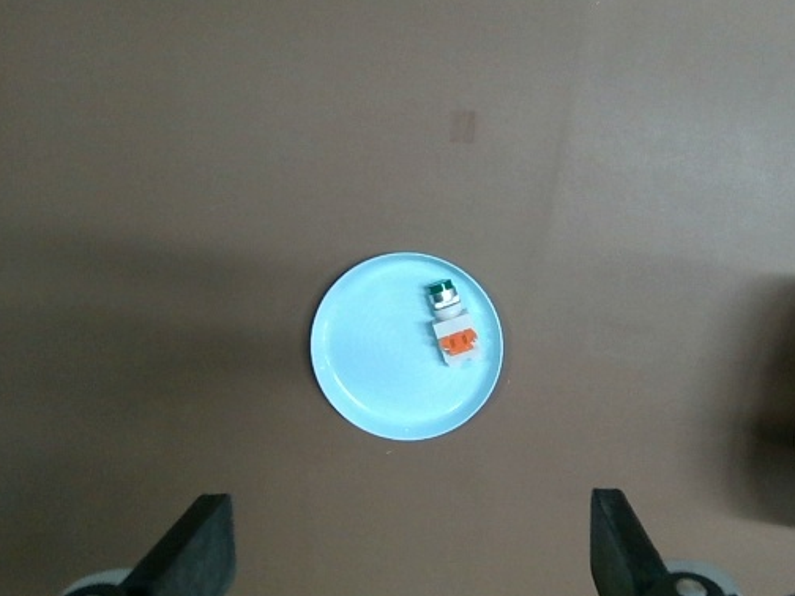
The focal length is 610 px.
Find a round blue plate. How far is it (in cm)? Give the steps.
Pixel: (380, 369)
Edge pixels: (311, 346), (502, 346)
Apparent size = 502 - 311 = 191 px
True size: about 18.4 cm
Distance = focal length * true size / apparent size = 610 * 18.4 / 191 = 58.8 cm
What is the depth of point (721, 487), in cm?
61.7
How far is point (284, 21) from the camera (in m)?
0.56
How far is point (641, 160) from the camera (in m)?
0.58
